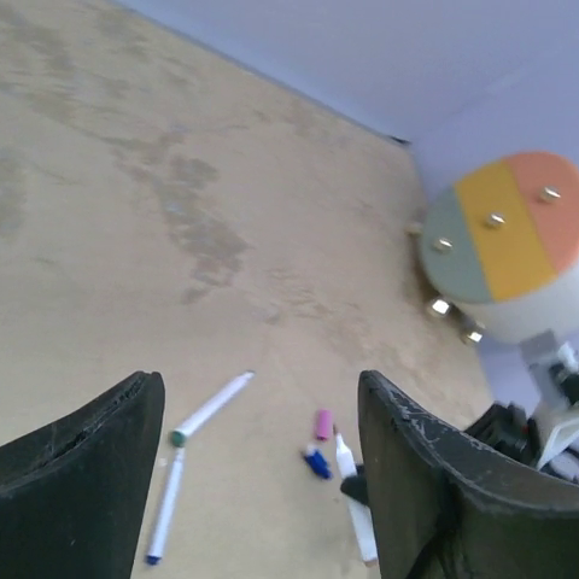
The white pen at (181, 434) is located 11 inches from the end effector's fingertips.
The left-right offset of the pink cap with respect to the end effector is 2 inches to the right.
Depth-wise, along the approach, the pink cap lies in front of the fingers by 7 inches.
